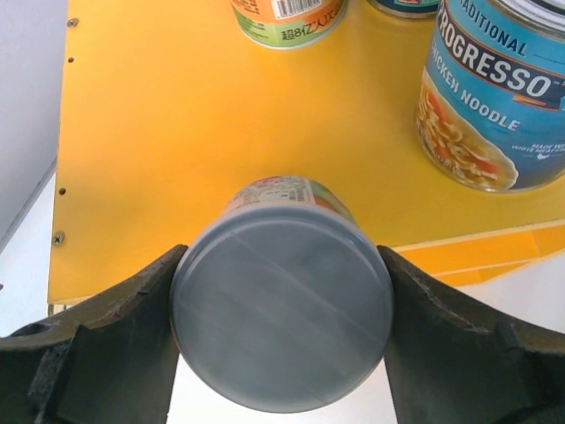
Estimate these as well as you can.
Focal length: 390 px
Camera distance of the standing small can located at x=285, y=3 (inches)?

8.4

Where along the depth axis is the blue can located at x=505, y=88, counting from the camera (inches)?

4.9

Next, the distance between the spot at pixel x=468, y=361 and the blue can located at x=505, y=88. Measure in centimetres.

9.5

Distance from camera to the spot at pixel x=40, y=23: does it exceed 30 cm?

yes

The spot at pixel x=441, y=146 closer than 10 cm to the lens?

no

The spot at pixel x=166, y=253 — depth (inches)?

5.2

